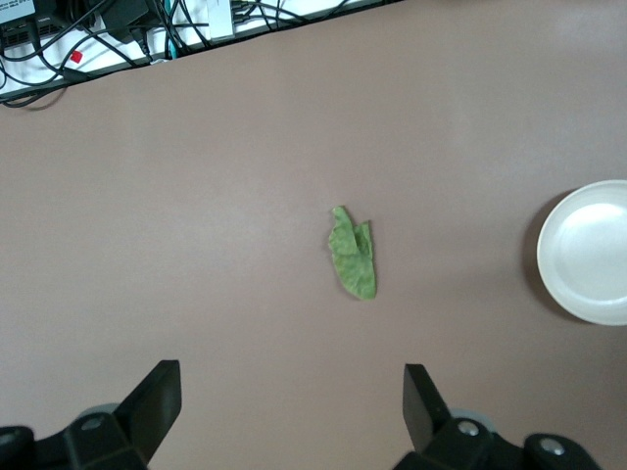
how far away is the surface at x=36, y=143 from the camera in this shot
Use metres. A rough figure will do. Approx. 0.65 m
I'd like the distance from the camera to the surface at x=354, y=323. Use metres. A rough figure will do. Approx. 0.59 m
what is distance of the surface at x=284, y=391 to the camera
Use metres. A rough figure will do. Approx. 0.60 m
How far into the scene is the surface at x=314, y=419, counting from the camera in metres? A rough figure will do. Approx. 0.60 m
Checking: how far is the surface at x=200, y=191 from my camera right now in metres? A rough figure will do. Approx. 0.61 m
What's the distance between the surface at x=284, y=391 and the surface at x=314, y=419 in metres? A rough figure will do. Approx. 0.07 m
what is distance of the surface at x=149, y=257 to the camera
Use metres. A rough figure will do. Approx. 0.63 m
